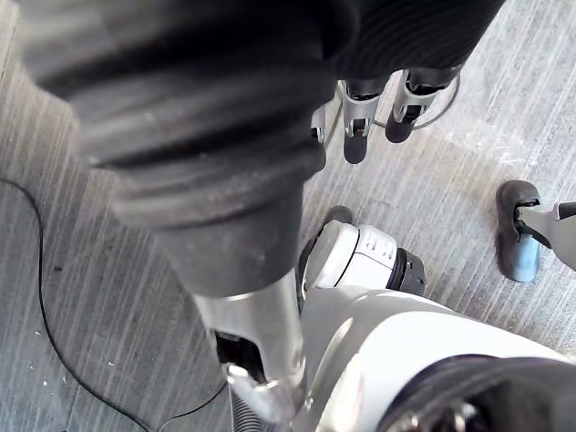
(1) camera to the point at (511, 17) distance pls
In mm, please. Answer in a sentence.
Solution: The point at (511, 17) has a depth from the camera of 557 mm.
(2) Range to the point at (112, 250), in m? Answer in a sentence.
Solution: The point at (112, 250) sits 0.675 m from the camera.
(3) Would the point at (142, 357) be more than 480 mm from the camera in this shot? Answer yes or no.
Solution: Yes
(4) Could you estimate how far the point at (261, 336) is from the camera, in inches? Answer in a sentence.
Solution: The estimated depth of the point at (261, 336) from the camera is 2.8 in.
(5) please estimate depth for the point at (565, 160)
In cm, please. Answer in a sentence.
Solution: From the lens, the point at (565, 160) is about 56.6 cm away.
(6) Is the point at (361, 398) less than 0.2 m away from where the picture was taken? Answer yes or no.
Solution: Yes
